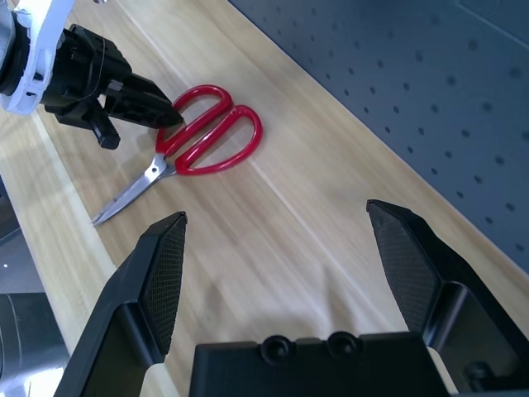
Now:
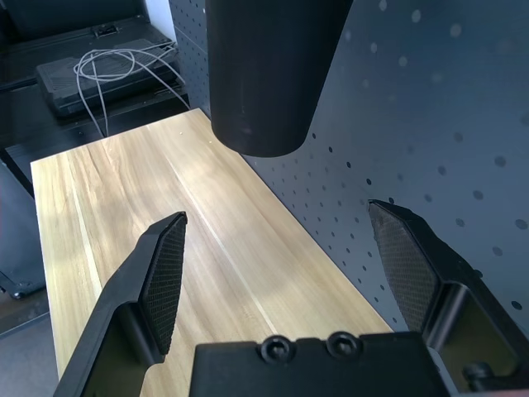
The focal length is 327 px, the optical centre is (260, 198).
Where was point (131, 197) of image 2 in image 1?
hidden
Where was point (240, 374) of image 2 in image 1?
on the gripper
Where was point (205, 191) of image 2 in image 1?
[182, 33]
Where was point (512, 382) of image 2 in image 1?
on the gripper
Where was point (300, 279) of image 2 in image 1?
[308, 122]
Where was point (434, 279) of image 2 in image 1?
on the gripper
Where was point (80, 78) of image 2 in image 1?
out of view
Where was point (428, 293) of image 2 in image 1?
on the gripper
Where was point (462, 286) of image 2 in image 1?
on the gripper
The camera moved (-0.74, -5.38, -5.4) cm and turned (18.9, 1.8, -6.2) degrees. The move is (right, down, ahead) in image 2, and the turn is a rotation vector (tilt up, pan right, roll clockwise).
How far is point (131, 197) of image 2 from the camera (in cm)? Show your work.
Match in image 1: hidden, so can't triangulate
Depth ≈ 41.6 cm
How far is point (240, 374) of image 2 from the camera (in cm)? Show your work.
Match in image 1: it moves with the camera, so can't triangulate
Depth ≈ 5.9 cm
